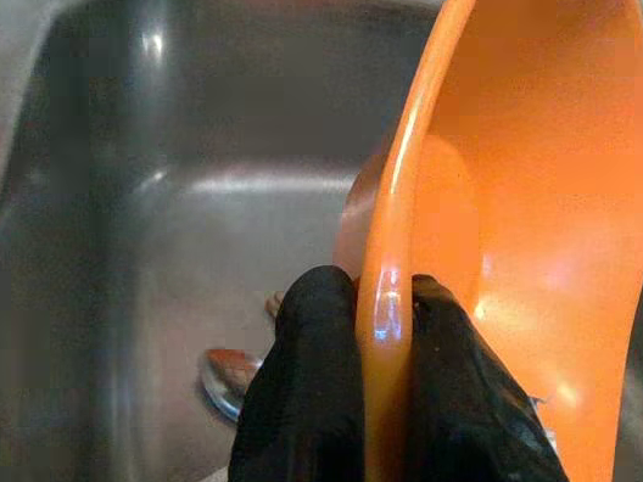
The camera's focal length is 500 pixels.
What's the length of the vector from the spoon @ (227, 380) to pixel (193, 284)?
Just about 6.8 cm.

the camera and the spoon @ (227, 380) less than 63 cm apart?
Yes

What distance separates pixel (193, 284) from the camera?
The depth is 30.7 cm.

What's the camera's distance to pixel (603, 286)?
Depth: 20.0 cm.

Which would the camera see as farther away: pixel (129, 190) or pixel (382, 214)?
Pixel (129, 190) is deeper.

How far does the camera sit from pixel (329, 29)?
About 31.8 cm.

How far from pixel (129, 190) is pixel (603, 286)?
Close to 25.7 cm.

